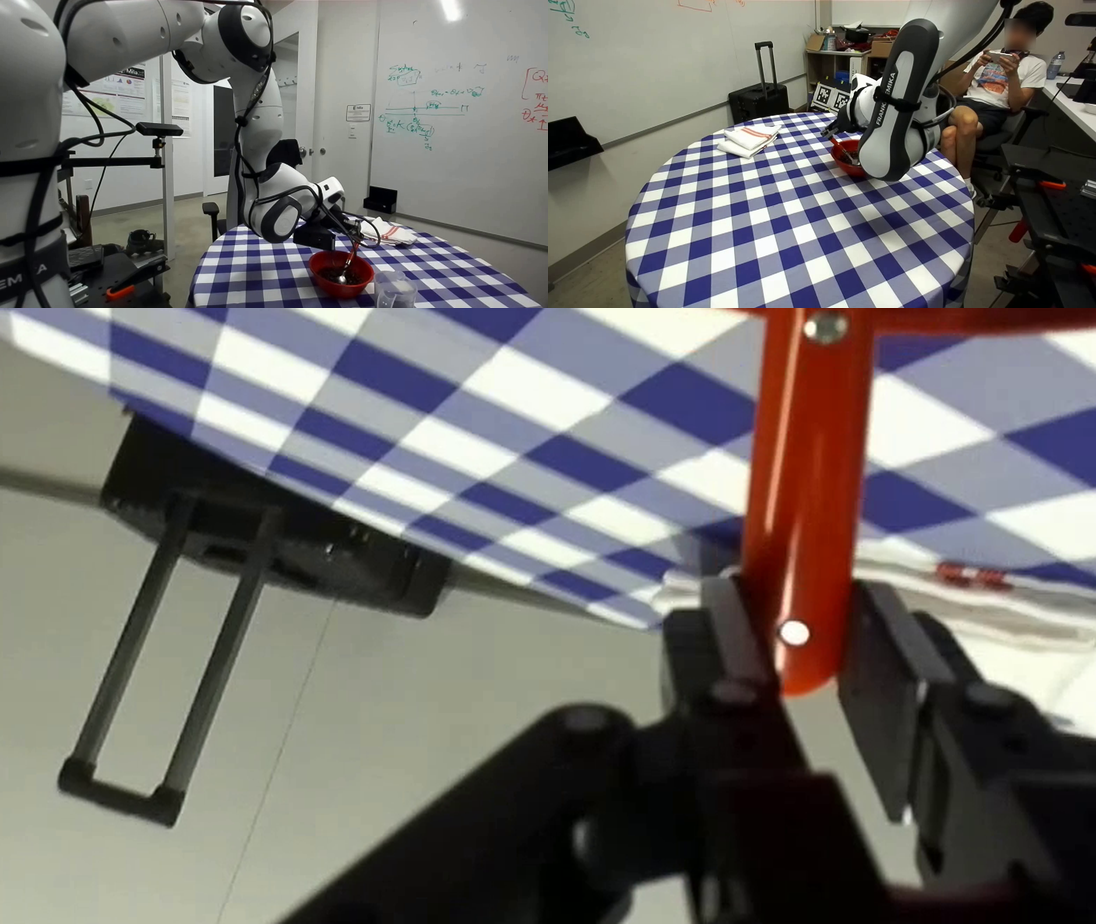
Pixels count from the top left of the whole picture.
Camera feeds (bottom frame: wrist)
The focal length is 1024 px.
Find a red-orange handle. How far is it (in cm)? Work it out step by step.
Pixel: (814, 409)
Opposite edges: (755, 424), (864, 435)
Span in pixels = sqrt((864 - 755)^2 + (435 - 424)^2) = 110 px
True span ≈ 1.6 cm
Depth = focal length * true span / span in pixels = 1024 * 1.6 / 110 = 14.9 cm
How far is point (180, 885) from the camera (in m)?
1.420
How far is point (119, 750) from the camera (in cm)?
148.9
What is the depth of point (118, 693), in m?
1.216
